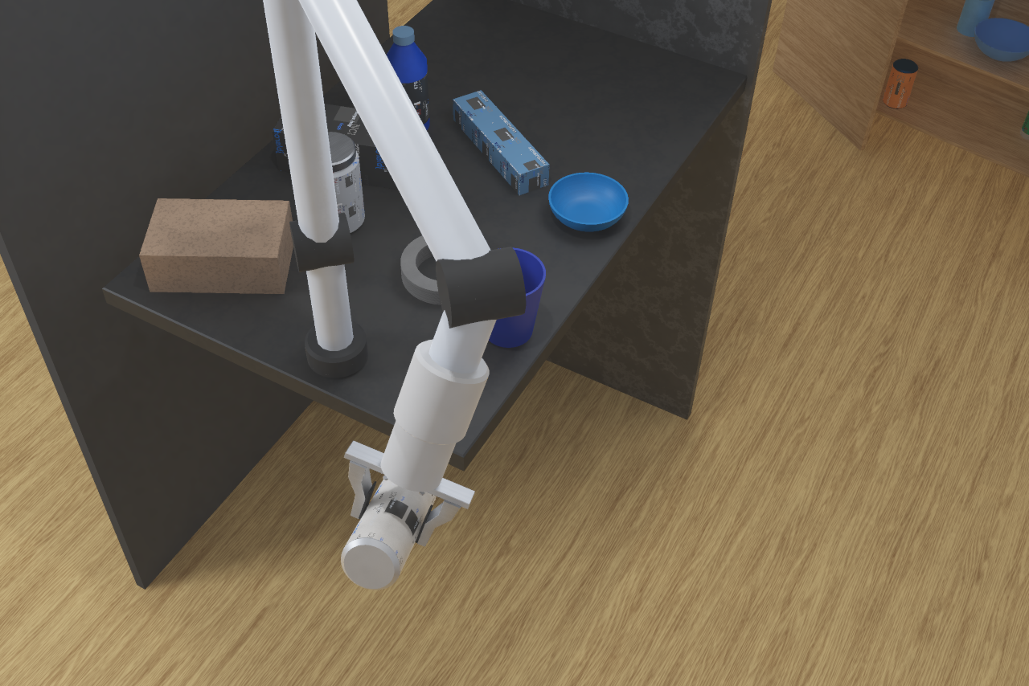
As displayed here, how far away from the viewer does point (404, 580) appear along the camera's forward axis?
2.232m

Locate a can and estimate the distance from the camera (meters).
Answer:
(385,536), 1.020 meters

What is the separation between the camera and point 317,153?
1213 mm

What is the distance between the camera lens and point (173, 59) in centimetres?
172.7

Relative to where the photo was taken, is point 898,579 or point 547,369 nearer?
point 898,579

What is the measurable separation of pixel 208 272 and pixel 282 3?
0.504 meters

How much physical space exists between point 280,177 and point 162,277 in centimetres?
26.2

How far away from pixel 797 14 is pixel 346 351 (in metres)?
2.189

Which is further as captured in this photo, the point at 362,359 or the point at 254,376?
the point at 254,376

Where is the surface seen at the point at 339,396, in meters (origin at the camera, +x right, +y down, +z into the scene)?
(-0.208, 0.064, 1.419)

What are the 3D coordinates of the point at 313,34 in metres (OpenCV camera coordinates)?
(-0.190, -0.294, 1.132)

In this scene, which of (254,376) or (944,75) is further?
(944,75)

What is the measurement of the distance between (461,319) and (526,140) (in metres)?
0.797

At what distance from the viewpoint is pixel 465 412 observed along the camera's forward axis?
0.996 m

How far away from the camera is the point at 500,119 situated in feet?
5.667

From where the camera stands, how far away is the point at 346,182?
1.543 m

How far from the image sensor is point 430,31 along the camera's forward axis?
1947mm

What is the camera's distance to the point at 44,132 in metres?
1.559

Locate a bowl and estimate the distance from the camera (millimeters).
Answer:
[588, 201], 1660 millimeters
